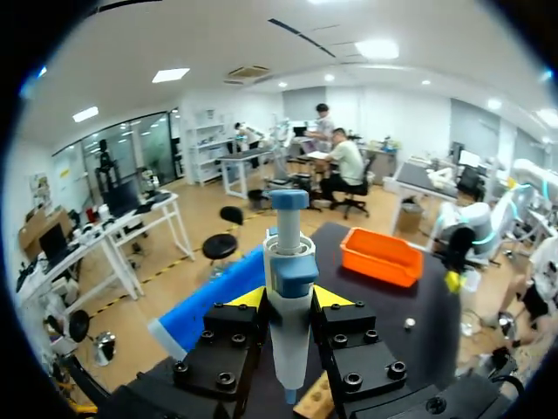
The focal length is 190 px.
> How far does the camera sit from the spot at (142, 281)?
Depth: 1.45 metres.
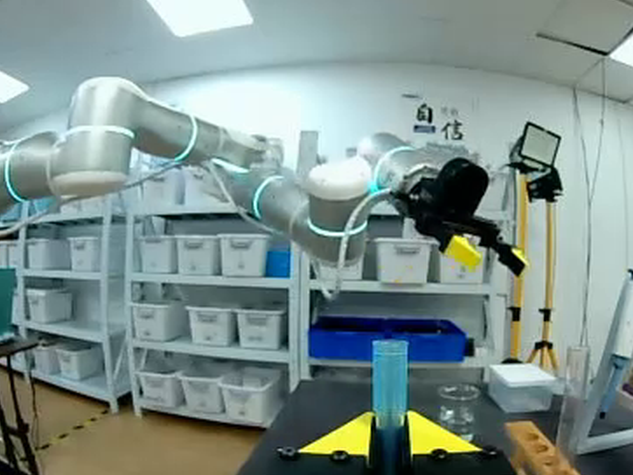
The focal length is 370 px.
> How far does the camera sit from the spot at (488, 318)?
Depth: 2.22 metres.
